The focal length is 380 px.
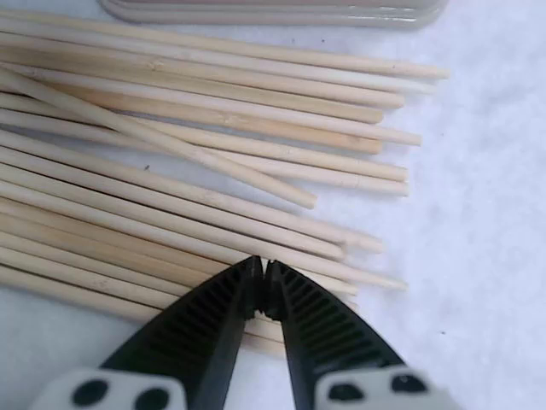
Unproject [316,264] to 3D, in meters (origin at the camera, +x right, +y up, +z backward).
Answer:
(0.014, -0.024, -0.154)

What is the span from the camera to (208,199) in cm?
15.3

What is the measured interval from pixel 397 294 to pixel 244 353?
6.7cm

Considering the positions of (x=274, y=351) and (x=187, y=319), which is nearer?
(x=187, y=319)

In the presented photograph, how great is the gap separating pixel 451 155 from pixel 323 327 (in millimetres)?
109

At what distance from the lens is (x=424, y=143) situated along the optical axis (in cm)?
17.0

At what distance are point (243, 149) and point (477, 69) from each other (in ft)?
0.37

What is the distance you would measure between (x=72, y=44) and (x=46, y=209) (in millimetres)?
68

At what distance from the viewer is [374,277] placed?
0.15 m

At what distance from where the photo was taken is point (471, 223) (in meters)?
0.17

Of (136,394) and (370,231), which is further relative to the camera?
(370,231)

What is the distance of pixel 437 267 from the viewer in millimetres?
164

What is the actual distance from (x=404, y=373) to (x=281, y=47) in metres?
0.13

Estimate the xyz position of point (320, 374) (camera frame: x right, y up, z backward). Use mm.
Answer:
(8, -36, -83)

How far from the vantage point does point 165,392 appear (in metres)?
0.07

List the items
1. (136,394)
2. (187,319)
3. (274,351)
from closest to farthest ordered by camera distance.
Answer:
(136,394)
(187,319)
(274,351)

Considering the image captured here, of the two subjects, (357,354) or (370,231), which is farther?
(370,231)

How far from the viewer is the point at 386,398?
0.08 metres

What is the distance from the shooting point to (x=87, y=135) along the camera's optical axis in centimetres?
15.5

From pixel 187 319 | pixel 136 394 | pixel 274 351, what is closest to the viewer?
pixel 136 394

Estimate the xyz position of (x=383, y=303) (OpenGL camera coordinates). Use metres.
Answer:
(0.042, -0.041, -0.160)

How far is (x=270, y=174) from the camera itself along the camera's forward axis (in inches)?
6.35

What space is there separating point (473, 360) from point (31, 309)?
0.590 ft
